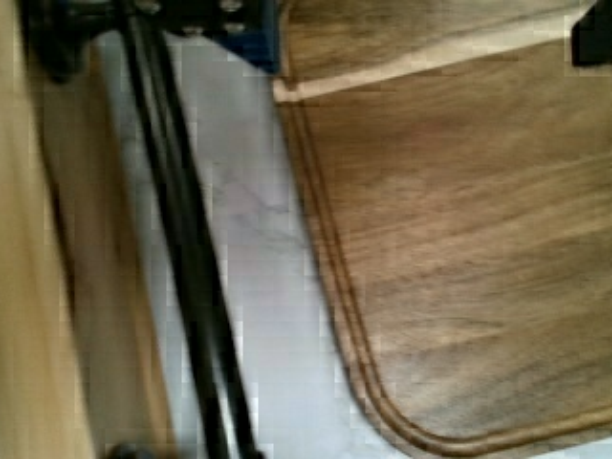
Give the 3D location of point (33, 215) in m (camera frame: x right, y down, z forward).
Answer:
(-0.102, -0.005, 0.222)

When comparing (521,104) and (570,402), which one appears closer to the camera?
(570,402)

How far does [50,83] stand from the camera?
0.917 ft

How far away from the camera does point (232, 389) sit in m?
0.249

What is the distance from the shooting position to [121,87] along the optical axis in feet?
1.219

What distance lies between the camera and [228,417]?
0.804ft

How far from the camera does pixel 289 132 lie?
0.351m

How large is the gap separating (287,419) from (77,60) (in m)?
0.222

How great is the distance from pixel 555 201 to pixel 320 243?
13.7 cm

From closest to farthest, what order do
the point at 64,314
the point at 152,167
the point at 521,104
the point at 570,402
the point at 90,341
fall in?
the point at 64,314 → the point at 90,341 → the point at 152,167 → the point at 570,402 → the point at 521,104

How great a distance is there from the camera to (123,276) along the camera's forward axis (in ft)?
1.022

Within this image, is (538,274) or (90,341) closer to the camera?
(90,341)

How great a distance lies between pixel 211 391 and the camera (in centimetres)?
24.8

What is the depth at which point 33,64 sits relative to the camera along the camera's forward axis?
0.261m

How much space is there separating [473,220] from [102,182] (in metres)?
0.206

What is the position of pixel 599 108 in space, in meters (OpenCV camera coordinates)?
(0.174, -0.072, 0.350)

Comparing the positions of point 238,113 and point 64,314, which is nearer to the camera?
point 64,314

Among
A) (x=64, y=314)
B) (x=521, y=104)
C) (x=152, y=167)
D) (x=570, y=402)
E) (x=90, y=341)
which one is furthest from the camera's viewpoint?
(x=521, y=104)

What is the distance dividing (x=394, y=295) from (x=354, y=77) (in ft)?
0.438

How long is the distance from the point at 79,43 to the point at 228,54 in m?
0.107

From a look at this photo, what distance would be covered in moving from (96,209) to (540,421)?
25.5cm

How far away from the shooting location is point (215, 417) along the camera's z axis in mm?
246

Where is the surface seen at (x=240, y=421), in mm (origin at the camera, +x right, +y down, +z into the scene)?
(-27, 80, 246)
